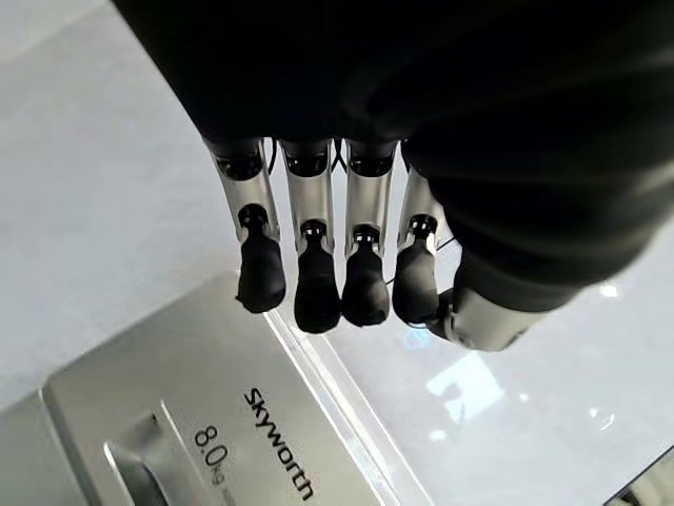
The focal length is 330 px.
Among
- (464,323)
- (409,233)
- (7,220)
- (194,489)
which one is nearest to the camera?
(464,323)

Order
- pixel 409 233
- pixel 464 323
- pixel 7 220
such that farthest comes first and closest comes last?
pixel 7 220
pixel 409 233
pixel 464 323

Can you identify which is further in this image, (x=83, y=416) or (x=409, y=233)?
(x=83, y=416)

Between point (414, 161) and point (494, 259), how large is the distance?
0.027 m

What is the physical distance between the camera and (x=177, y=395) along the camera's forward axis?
0.659 feet

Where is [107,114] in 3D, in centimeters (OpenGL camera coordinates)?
(-37.0, 24.7, -51.8)

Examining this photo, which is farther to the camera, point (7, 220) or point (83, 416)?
point (7, 220)

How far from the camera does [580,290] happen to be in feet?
0.221

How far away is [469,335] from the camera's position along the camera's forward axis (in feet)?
0.343

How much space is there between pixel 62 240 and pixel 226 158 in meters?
0.539

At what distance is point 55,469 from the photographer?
192mm

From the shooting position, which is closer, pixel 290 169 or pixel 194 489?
pixel 290 169

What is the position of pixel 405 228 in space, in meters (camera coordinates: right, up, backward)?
(0.025, 0.017, -0.131)

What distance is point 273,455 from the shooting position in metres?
0.195

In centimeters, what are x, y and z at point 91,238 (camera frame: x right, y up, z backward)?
(-37.6, 4.9, -49.1)

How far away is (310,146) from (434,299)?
66mm

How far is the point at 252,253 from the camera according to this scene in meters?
0.127

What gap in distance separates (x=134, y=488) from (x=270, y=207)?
187 millimetres

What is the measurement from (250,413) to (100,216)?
18.14 inches

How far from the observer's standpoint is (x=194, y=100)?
61mm

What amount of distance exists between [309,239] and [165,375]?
0.442 ft

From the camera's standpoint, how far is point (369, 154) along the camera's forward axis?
11.1 centimetres

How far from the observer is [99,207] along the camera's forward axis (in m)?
0.498
